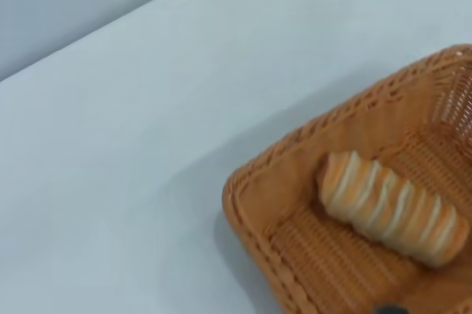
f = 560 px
- How broad is the bread at pixel 390,209?
- Around 5.9 centimetres, I'd say.
- wondering how long the bread at pixel 390,209 is
- around 13.4 centimetres
- When you look at this picture and think about how far things are from the camera, which would you say is nearer, the basket at pixel 454,122 or the bread at pixel 390,209?
- It looks like the bread is nearer.
- What is the distance between the bread at pixel 390,209 and the basket at pixel 454,122, measured point to point?
- ~13.4 centimetres
